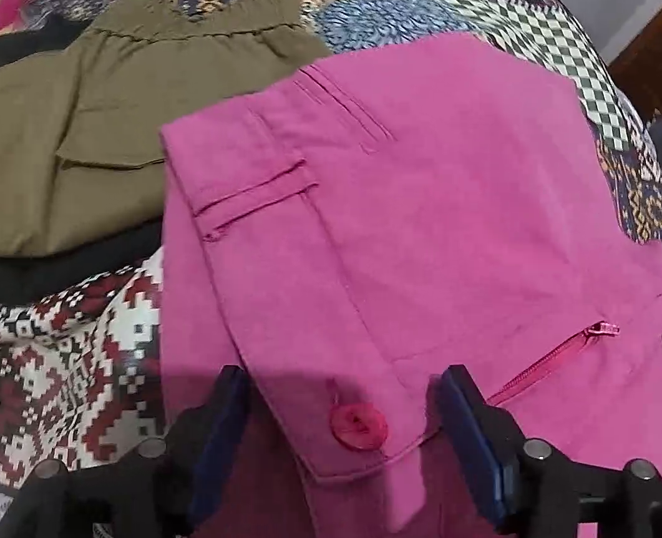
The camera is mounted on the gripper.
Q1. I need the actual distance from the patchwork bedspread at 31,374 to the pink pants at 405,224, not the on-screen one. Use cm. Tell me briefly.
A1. approx 21.8 cm

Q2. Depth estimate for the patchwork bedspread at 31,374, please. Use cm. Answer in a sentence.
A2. The camera is 16.6 cm from the patchwork bedspread at 31,374.

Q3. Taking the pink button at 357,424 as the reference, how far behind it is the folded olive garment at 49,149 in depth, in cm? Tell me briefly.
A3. Around 6.9 cm, I think.

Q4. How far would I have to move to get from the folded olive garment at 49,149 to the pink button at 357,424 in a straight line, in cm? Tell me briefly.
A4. Somewhere around 21.9 cm.

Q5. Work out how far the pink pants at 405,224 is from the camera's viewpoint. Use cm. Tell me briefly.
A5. 14.5 cm or so.

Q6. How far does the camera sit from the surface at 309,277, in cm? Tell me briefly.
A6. Maybe 13.2 cm.

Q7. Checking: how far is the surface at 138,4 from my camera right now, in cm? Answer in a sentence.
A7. It's 21.3 cm away.

